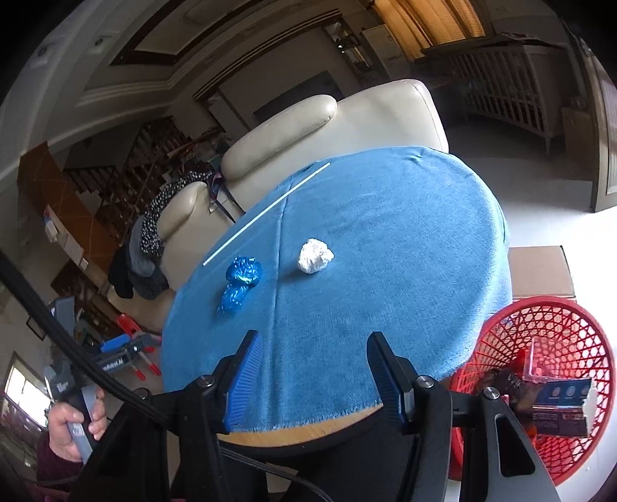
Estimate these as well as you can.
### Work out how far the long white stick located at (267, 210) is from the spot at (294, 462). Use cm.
72.5

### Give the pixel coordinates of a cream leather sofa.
(328, 131)

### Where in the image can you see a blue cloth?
(405, 232)

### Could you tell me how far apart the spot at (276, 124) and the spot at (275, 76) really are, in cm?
419.4

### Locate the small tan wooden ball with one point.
Not in this picture.

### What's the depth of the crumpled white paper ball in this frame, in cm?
38.2

